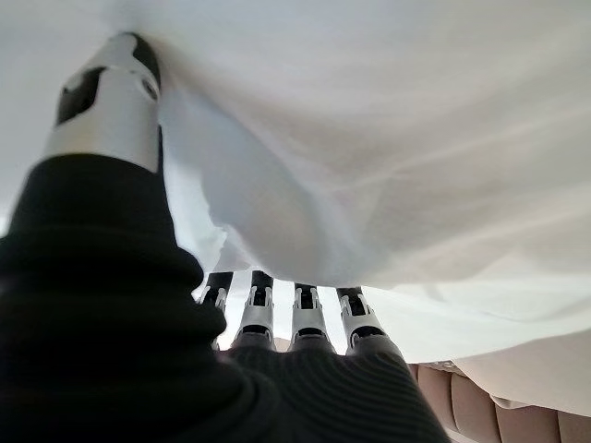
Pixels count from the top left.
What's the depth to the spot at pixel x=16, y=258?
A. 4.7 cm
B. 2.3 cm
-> A
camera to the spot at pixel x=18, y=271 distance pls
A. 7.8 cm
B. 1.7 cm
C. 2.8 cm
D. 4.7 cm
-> D
